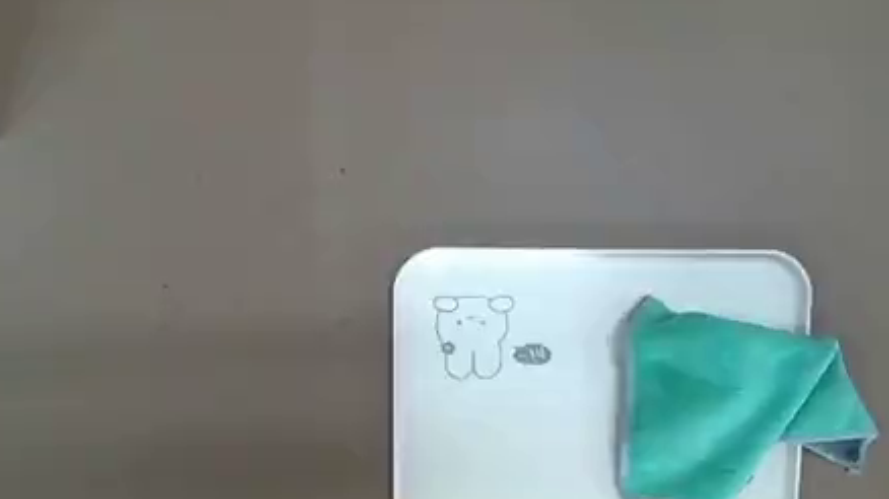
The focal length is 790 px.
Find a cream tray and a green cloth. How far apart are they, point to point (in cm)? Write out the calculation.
Cream tray: at (498, 447), depth ≈ 59.7 cm
Green cloth: at (721, 404), depth ≈ 55.5 cm
Difference across the image ≈ 15.9 cm
Depth difference = 59.7 − 55.5 = 4.2 cm
Distance = √(difference across the image² + depth difference²) = √(15.9² + 4.2²) = 16.4 cm
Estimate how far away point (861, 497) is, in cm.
60.4
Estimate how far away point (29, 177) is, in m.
0.569
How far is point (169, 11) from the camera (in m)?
0.554
